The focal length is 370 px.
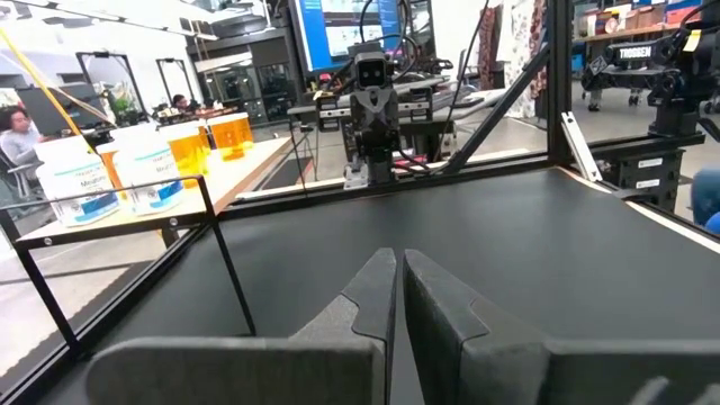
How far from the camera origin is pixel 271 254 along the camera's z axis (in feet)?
1.901

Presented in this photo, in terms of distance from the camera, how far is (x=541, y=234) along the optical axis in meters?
0.489

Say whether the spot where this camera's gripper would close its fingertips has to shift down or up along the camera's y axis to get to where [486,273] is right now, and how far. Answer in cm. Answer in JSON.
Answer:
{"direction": "down", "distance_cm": 6.0}

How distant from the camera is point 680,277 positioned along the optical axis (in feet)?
1.186

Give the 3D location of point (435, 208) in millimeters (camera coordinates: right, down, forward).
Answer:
(127, 4, 638)

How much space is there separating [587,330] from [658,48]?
696 mm

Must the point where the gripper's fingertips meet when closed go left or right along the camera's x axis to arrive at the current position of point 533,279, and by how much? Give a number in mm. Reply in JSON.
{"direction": "right", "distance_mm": 178}

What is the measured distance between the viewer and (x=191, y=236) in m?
0.687

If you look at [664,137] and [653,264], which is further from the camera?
[664,137]

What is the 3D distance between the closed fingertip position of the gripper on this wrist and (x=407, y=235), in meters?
0.451

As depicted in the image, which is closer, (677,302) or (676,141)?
(677,302)

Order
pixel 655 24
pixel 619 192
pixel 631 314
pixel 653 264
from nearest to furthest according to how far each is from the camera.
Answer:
pixel 631 314 → pixel 653 264 → pixel 619 192 → pixel 655 24

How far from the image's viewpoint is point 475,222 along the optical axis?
56.2 centimetres

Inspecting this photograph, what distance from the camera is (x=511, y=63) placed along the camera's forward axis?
12.471ft

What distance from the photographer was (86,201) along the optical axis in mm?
356

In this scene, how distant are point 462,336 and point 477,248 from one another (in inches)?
17.72

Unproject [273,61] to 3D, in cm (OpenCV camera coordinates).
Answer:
(-104.3, -170.2, 425.6)

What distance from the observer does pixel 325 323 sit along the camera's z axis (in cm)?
6.4

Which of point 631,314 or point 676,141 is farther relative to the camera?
point 676,141

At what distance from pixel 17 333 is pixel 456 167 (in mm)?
2781

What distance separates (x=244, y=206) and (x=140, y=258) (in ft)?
8.997

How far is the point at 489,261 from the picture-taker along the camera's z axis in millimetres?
448

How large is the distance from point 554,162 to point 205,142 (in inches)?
26.74

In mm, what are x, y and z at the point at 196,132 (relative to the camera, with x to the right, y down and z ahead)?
(-223, -100, 486)

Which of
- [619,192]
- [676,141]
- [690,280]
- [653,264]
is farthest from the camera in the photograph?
[676,141]

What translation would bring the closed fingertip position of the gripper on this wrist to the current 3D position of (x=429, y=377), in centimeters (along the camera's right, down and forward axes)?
(0.4, 1.8, -3.0)

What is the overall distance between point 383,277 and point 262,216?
0.707 metres
